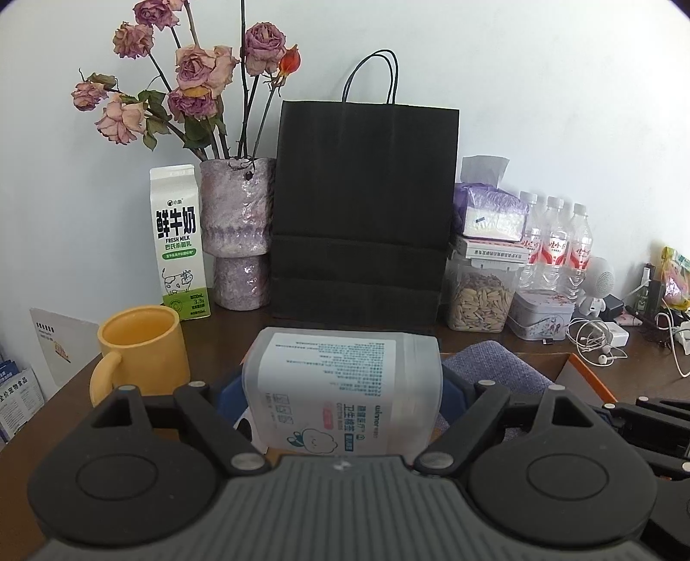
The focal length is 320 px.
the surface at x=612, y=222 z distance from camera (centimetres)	49
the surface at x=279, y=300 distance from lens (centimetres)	49
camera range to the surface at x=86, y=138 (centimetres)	52
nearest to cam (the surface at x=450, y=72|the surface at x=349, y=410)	surface at x=349, y=410
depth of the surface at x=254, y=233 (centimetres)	46
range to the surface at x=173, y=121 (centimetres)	43
